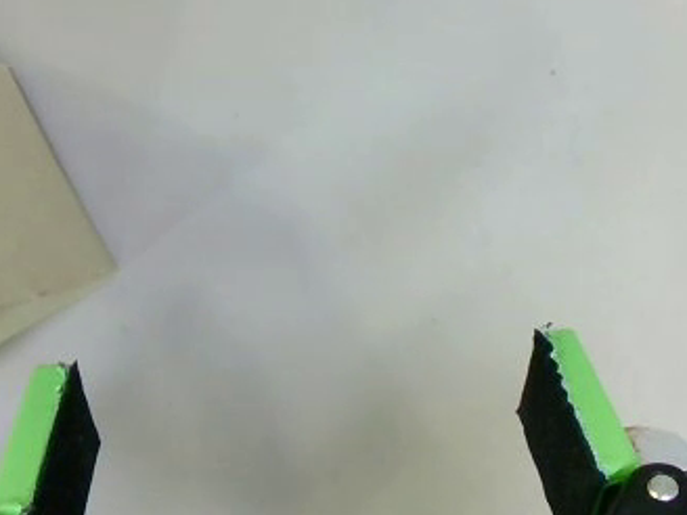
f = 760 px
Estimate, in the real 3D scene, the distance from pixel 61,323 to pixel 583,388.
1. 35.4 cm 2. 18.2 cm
2. 18.2 cm
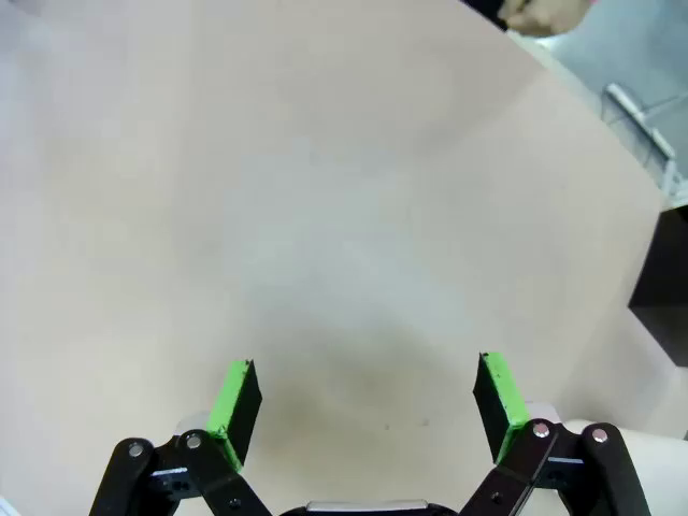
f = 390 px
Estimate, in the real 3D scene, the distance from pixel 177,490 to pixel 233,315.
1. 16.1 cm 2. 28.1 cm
1. 16.1 cm
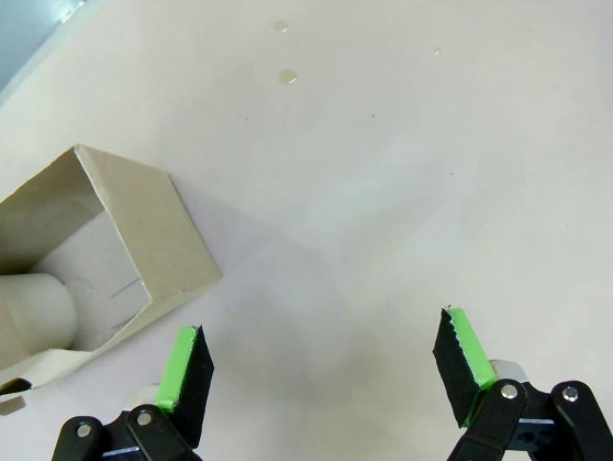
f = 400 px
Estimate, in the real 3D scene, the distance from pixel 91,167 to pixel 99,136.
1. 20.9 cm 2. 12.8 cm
2. 12.8 cm
